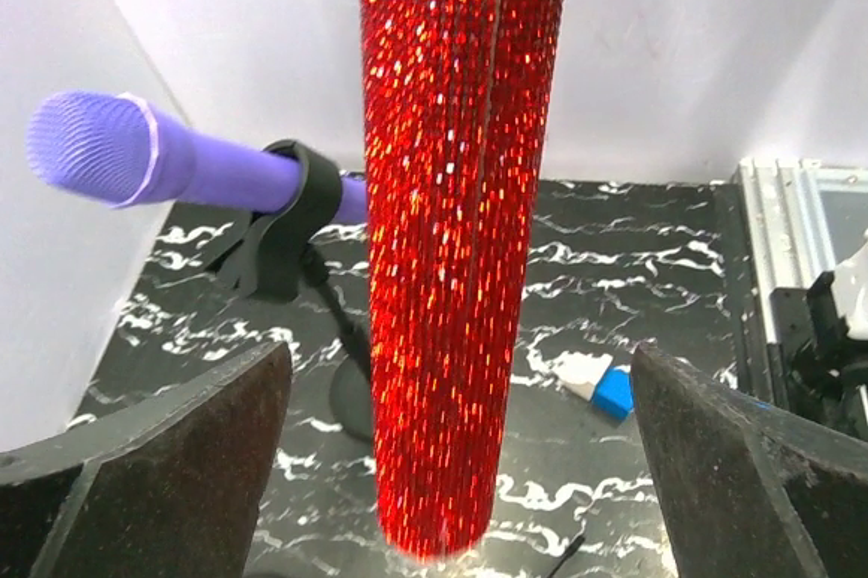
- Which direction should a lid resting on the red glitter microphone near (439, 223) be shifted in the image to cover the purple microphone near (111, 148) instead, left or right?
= left
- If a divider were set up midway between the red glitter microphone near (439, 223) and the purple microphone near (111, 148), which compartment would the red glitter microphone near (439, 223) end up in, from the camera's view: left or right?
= right
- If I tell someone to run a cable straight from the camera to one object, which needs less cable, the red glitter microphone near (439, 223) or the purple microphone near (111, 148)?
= the red glitter microphone
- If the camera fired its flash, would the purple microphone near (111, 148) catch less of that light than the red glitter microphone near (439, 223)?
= yes
